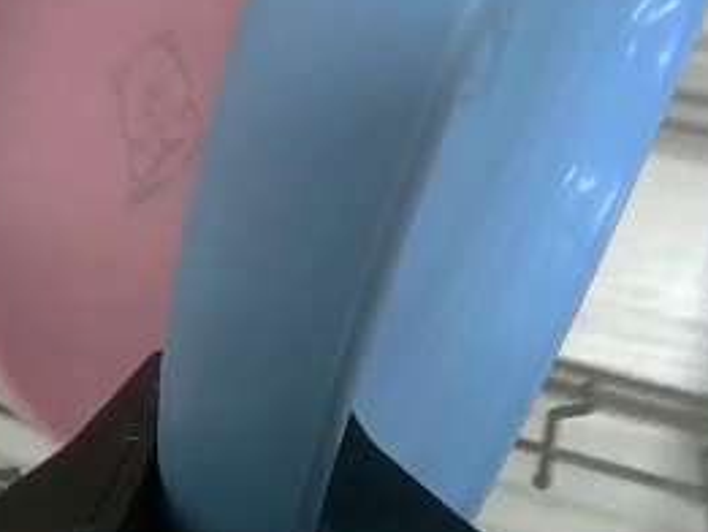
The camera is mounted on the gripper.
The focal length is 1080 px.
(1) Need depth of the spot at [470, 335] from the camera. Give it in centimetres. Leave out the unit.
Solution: 22.7
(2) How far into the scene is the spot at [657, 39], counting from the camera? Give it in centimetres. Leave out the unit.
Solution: 24.1
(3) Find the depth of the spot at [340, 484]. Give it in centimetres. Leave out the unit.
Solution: 9.5
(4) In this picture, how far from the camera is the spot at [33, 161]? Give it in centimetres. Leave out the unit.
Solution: 25.6
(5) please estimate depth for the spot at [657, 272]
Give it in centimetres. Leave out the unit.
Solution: 37.9
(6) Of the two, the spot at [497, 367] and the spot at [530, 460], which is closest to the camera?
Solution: spot at [497, 367]
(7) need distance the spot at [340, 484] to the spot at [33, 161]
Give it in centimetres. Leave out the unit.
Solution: 18.4
